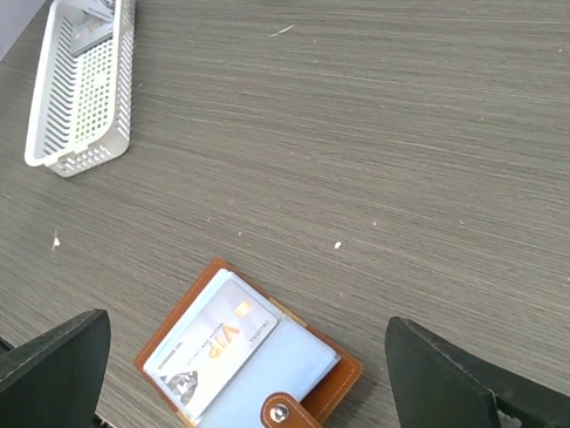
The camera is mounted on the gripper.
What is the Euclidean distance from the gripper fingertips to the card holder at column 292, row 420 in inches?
5.2

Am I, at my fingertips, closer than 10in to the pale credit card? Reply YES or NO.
YES

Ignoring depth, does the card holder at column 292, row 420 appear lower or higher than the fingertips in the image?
lower

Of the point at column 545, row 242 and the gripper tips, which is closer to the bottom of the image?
the gripper tips

